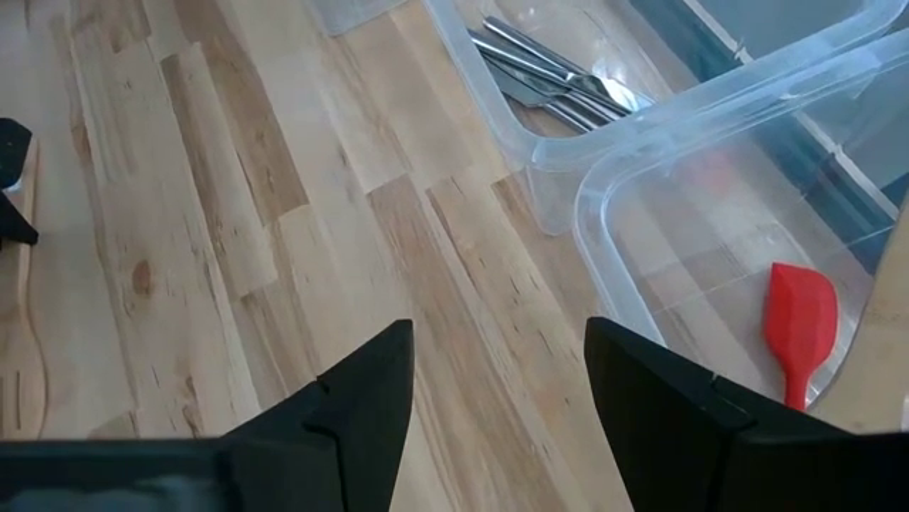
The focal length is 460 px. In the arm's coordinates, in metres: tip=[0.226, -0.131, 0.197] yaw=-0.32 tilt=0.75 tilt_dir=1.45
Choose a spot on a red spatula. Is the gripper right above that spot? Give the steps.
Red spatula: at (800, 307)
Spot straight below the gripper: (533, 401)
Error right in the picture ≈ 0.167 m
Error up in the picture ≈ 0.052 m
Picture right, in the arm's axes = (cos(yaw), sin(yaw)) = (cos(-0.32), sin(-0.32)) = (0.949, -0.315)
Picture up, in the arm's axes = (-sin(yaw), cos(yaw)) = (0.315, 0.949)
Move = error right × picture right + error up × picture up = 0.167 × (0.949, -0.315) + 0.052 × (0.315, 0.949) = (0.175, -0.003) m
New position = tip + move = (0.226, -0.131) + (0.175, -0.003) = (0.401, -0.134) m
Distance to move = √(0.175² + (-0.003)²) = 0.175 m
Lined up (within 0.02 m)? 0.175 ≥ 0.02, so no
